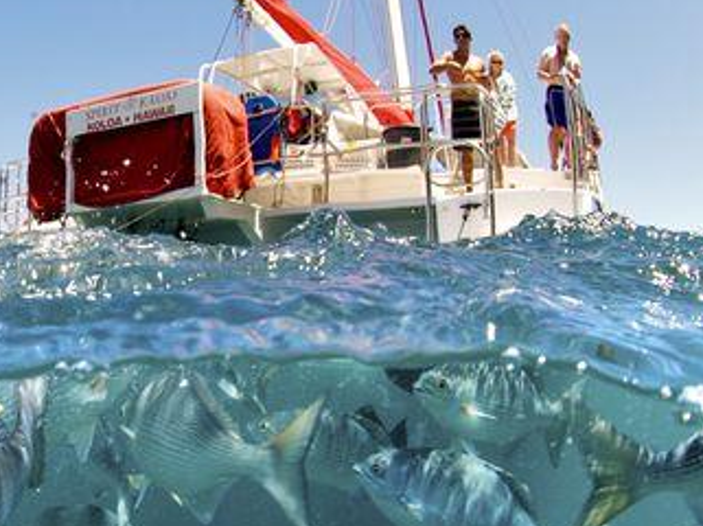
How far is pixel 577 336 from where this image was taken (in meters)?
7.84

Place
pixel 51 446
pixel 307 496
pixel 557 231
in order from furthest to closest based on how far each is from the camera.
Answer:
pixel 557 231 > pixel 51 446 > pixel 307 496

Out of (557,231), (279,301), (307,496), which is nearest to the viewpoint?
(307,496)

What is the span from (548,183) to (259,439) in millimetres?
10416

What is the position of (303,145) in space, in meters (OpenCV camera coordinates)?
(-0.82, -1.96, 16.90)

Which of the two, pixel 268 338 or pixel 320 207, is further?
pixel 320 207

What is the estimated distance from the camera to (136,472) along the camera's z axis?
7000 mm

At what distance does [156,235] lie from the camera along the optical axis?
1270 centimetres

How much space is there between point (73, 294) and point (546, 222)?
7223mm

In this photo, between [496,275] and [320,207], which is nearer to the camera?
[496,275]

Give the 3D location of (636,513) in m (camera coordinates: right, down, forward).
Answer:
(6.70, 5.94, 23.93)

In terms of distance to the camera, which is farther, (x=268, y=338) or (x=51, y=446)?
(x=51, y=446)

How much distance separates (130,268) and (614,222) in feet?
22.7

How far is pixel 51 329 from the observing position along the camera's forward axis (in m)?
7.51

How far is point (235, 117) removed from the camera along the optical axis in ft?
44.4

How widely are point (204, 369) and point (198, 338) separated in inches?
16.7

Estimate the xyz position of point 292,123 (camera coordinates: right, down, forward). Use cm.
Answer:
(-101, -233, 1694)

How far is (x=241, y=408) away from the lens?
9.25 m

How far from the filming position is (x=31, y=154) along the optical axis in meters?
14.0

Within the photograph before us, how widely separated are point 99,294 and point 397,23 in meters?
16.8

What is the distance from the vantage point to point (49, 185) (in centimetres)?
1386

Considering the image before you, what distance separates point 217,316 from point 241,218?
564 centimetres

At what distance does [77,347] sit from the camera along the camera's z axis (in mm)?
7734
